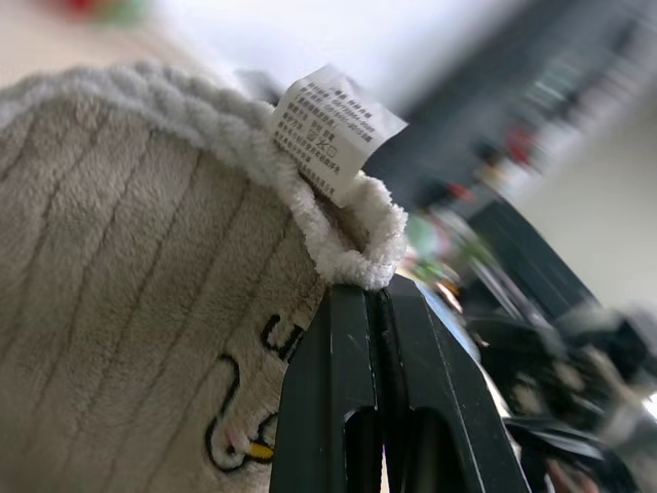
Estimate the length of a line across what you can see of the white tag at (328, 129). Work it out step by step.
Real size ≈ 2.4 cm
Opposite edges: (283, 94), (366, 159)
Size in pixels = √((366 − 283)² + (159 − 94)²) = 105 px
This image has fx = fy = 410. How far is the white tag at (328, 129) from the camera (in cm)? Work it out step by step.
Distance from the camera = focal length × real size / size in pixels = 410 × 2.4 / 105 = 9.4 cm
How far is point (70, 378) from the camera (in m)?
0.109
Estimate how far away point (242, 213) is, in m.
0.099
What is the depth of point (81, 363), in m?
0.108
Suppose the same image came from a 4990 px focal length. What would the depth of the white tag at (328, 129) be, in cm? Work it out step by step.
Distance from the camera = focal length × real size / size in pixels = 4990 × 2.4 / 105 = 114.1 cm
